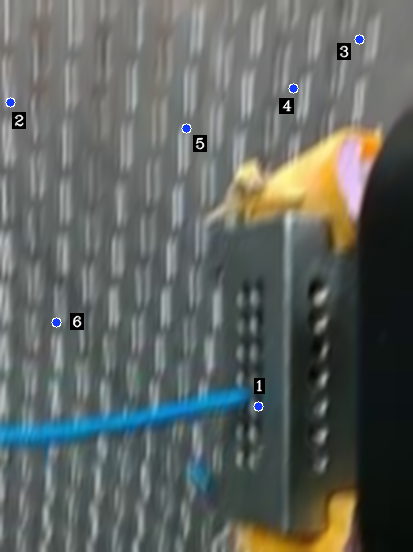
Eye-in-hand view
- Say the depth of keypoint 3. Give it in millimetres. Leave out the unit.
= 311
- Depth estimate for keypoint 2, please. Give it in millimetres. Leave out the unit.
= 303
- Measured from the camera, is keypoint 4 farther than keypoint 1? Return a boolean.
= True
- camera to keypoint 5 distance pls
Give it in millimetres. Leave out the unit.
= 314
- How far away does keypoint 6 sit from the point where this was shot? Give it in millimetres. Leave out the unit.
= 333
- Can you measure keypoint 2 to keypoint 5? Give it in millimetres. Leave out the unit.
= 61
